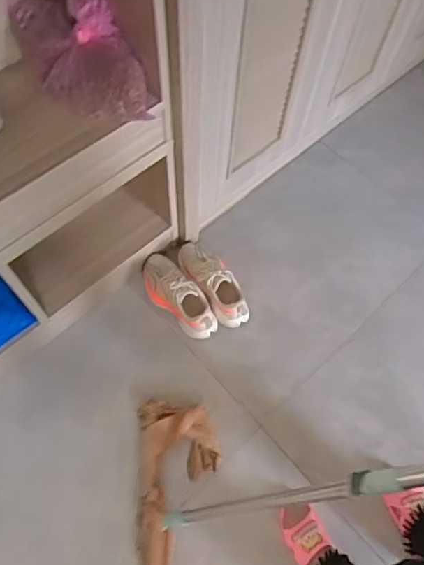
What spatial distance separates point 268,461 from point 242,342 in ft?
0.96

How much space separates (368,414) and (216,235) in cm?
61.8

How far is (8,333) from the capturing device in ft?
3.46

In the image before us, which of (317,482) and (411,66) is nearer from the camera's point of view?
(317,482)

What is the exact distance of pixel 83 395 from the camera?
1.13 m

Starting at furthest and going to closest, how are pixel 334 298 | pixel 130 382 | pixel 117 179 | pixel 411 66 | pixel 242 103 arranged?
pixel 411 66 → pixel 334 298 → pixel 130 382 → pixel 242 103 → pixel 117 179

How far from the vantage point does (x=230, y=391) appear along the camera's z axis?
116.5cm

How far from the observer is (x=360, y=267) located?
1.33m

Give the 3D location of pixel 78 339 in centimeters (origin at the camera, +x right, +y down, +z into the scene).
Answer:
(-32.9, 14.0, 113.8)

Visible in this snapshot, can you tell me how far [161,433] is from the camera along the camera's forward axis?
3.542ft

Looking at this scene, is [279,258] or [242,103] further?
[279,258]

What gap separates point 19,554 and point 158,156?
0.92 m

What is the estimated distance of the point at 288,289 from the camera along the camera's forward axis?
1288 millimetres

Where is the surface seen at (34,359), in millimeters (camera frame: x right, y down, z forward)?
(-427, 185, 1112)

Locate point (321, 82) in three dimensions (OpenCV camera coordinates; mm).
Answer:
(313, -569, 1293)

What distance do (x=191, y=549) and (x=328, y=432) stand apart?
41.5cm

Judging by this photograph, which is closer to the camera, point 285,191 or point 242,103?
point 242,103

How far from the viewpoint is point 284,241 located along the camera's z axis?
4.391 feet

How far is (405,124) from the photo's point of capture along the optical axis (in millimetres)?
1620

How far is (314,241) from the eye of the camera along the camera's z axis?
1352 mm

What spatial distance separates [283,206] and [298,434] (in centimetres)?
65.2

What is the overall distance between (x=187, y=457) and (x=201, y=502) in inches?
3.88

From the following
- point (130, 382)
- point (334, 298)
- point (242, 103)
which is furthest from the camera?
point (334, 298)
